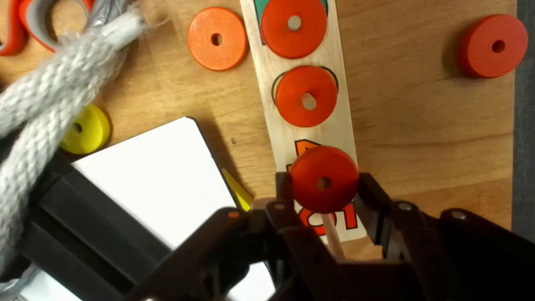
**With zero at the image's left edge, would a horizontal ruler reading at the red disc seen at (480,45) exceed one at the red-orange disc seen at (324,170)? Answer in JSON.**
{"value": "yes"}

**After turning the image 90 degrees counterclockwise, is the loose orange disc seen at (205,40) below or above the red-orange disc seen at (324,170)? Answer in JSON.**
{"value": "below"}

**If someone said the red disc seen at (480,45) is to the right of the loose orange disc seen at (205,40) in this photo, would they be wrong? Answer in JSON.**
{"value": "no"}

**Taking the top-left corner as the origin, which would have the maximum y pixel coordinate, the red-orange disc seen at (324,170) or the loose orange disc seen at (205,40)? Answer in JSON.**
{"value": "the red-orange disc"}

